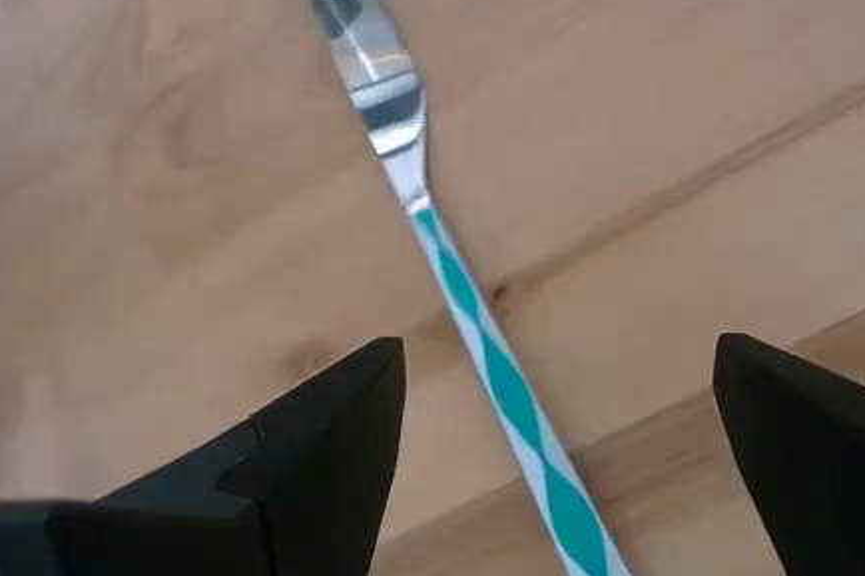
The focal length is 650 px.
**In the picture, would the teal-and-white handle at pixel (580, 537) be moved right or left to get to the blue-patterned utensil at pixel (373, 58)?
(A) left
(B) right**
(A) left

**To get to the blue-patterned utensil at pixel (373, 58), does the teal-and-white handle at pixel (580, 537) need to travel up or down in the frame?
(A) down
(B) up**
(B) up

